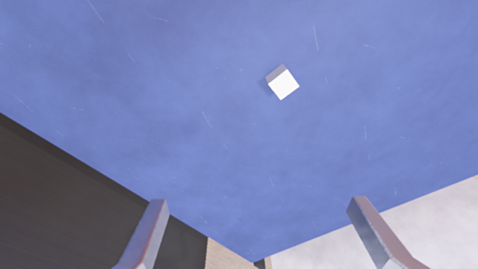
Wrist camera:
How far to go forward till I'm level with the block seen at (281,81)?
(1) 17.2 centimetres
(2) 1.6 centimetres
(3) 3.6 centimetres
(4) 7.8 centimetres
(1)
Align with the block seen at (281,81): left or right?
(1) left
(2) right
(2)
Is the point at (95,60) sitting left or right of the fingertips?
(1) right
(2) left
(2)
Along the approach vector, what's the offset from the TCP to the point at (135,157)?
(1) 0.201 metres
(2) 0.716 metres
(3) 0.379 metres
(1)
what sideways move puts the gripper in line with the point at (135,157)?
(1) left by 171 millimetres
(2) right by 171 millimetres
(1)
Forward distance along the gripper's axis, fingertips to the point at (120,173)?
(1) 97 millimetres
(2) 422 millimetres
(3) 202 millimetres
(3)
